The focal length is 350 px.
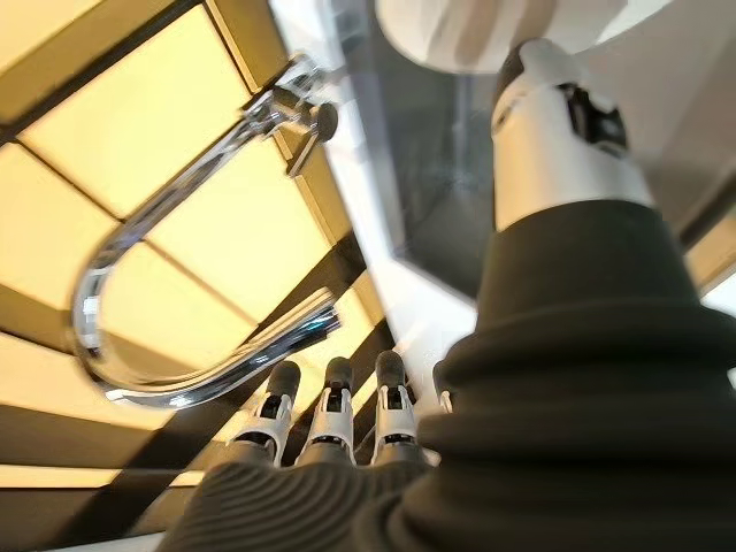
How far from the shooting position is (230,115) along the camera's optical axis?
1.430 ft

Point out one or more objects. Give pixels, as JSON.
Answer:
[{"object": "plate", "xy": [472, 30]}]

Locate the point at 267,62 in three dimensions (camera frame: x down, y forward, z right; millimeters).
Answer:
(-260, 420, -109)

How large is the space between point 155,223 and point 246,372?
0.180 m

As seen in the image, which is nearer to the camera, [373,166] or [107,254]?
[107,254]

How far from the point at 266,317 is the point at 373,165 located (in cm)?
39.0

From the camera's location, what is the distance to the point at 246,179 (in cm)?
51.8

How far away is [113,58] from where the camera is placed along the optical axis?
0.324 m

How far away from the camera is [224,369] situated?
0.286 metres

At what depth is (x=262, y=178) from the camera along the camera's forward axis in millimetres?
536

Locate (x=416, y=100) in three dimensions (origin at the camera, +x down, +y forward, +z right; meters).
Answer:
(-0.246, 0.480, 0.079)

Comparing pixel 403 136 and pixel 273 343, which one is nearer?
pixel 273 343

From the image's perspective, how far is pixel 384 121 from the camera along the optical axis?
470mm

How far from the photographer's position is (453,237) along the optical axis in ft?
2.305

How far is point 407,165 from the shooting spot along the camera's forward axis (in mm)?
553

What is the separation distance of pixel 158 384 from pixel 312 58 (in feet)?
1.189

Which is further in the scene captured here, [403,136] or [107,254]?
[403,136]

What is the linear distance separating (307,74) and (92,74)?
0.199 m
